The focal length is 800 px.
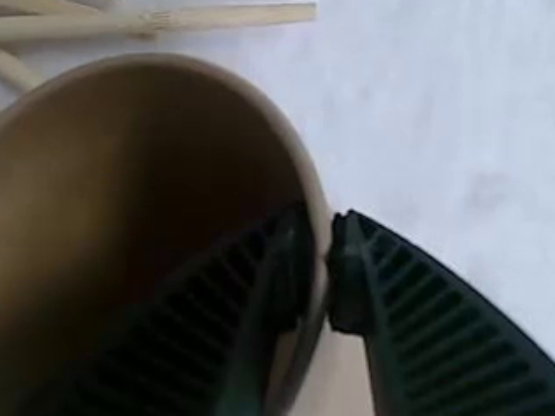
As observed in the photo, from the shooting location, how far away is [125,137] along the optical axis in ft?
0.535

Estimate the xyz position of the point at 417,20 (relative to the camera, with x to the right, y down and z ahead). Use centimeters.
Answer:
(3.5, -4.7, 19.5)

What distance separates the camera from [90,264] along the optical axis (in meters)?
0.175

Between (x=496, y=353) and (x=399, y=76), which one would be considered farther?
(x=399, y=76)

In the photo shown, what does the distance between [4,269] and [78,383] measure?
0.070 m

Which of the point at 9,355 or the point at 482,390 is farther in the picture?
the point at 9,355

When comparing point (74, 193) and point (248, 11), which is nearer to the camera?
point (74, 193)

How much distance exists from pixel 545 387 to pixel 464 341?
0.012 metres

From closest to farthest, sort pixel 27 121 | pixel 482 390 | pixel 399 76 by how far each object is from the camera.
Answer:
pixel 482 390 < pixel 27 121 < pixel 399 76

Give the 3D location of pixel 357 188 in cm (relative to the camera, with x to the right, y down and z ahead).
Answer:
(2.1, -0.5, 20.5)

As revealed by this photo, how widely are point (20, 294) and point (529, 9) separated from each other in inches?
5.36

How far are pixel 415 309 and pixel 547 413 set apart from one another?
25mm

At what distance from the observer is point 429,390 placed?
9.5 centimetres

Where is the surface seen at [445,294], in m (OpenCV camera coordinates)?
(0.023, 0.012, 0.111)

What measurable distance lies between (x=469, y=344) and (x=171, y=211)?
9.4cm

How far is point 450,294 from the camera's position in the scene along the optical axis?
0.111 meters

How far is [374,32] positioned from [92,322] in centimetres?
9.4

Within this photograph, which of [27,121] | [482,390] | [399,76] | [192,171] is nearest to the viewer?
[482,390]

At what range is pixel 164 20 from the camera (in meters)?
0.190

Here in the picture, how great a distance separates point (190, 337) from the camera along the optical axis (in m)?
0.105

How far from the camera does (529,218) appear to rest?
0.209m

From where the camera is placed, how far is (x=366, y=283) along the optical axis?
117 millimetres

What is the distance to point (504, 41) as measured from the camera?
19.7 cm
